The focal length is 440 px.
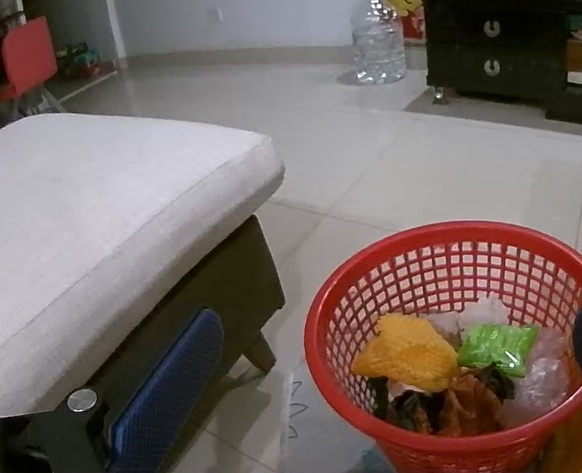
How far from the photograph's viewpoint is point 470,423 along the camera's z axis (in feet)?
0.825

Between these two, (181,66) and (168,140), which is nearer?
(168,140)

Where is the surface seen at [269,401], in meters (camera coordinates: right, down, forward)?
(-0.048, 0.282, 0.723)

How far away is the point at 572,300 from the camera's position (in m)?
0.275

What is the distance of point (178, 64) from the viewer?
2.956 metres

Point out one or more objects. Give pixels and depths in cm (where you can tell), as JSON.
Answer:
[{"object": "tiled floor", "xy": [395, 144], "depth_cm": 135.1}, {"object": "red mesh basket", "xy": [453, 256]}, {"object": "green wrapper", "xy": [498, 345], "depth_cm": 29.2}, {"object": "beige cushioned bench", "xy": [38, 229], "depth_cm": 44.1}, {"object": "orange foam net", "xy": [405, 345]}]

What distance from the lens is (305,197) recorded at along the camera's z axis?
1.211 m

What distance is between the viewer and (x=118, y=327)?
16.06 inches

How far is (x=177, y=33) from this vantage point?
9.308 ft

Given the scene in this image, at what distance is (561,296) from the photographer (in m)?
0.290

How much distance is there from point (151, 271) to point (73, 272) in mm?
81

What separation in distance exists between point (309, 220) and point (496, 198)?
1.577 ft

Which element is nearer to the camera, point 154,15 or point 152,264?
point 152,264

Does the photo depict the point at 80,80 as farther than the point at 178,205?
Yes

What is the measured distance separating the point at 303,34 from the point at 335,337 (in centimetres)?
224.5

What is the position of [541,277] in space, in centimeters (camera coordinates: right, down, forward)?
(19.7, 3.7, 31.0)

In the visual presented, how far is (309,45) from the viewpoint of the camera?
2257 millimetres

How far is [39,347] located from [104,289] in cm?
8.7
